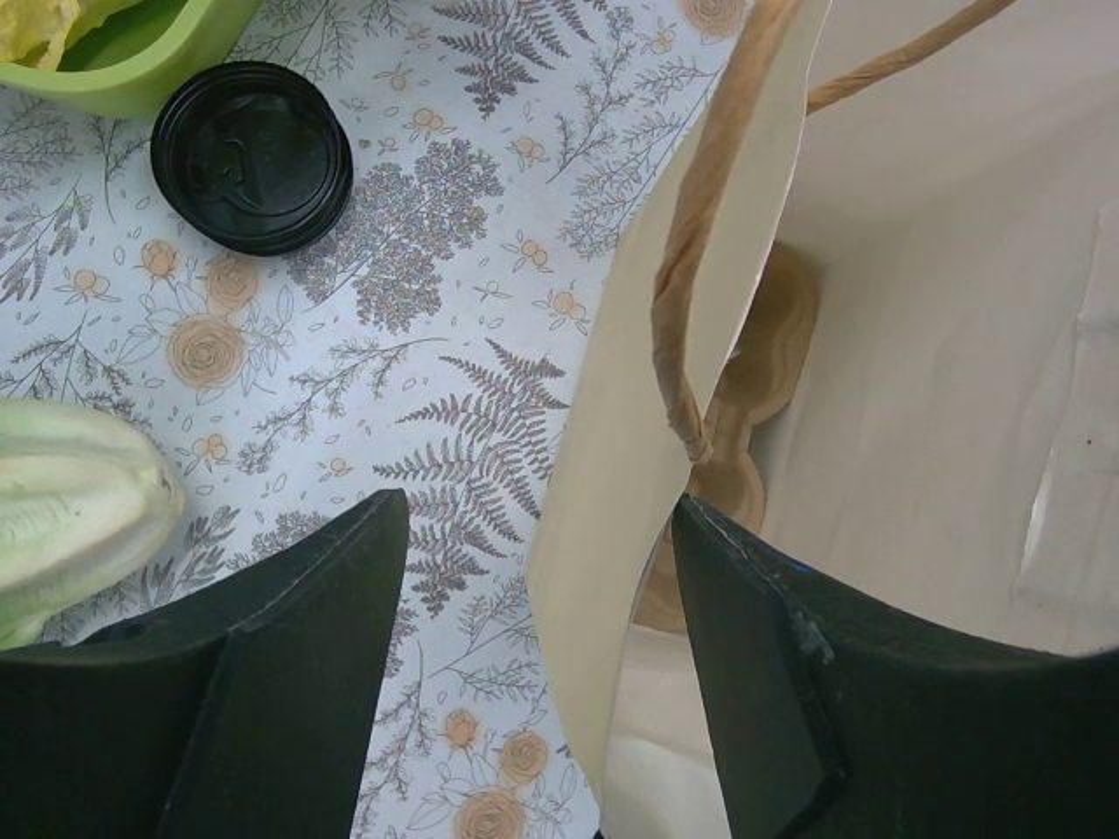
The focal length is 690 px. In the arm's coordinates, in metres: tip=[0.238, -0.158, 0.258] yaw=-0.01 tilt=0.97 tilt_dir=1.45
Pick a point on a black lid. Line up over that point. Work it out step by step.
Black lid: at (250, 147)
Spot straight below the gripper: (474, 491)
Offset right in the image ≈ -0.120 m
Offset up in the image ≈ 0.175 m
Image right, in the arm's axes = (cos(yaw), sin(yaw)) = (cos(-0.01), sin(-0.01)) = (1.000, -0.010)
Image up, in the arm's axes = (-sin(yaw), cos(yaw)) = (0.010, 1.000)
Move = offset right × image right + offset up × image up = -0.120 × (1.000, -0.010) + 0.175 × (0.010, 1.000) = (-0.118, 0.176) m
Goal = tip + move = (0.238, -0.158) + (-0.118, 0.176) = (0.120, 0.018) m
Length of the move = √((-0.118)² + 0.176²) = 0.212 m
Already lined up (within 0.02 m)? 0.212 ≥ 0.02, so no
